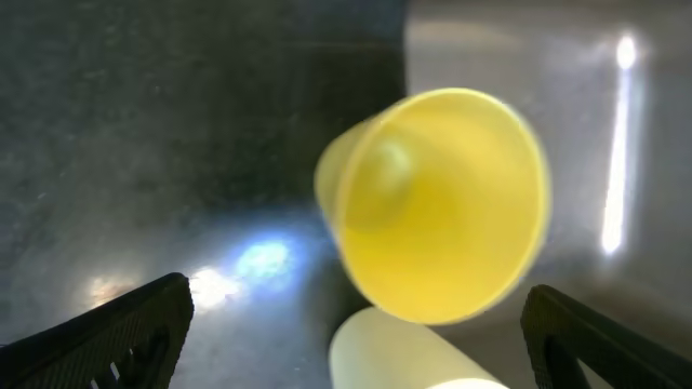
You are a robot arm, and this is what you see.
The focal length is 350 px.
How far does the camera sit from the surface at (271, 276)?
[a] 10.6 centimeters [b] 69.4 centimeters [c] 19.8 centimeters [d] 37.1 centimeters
c

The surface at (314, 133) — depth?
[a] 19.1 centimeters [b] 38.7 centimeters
a

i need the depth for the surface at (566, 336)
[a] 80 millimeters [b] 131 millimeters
a

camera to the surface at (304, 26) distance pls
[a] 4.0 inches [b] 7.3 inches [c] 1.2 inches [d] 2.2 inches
b

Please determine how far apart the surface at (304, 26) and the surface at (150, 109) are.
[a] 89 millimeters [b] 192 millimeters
a

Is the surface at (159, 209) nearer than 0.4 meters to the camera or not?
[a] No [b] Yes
b

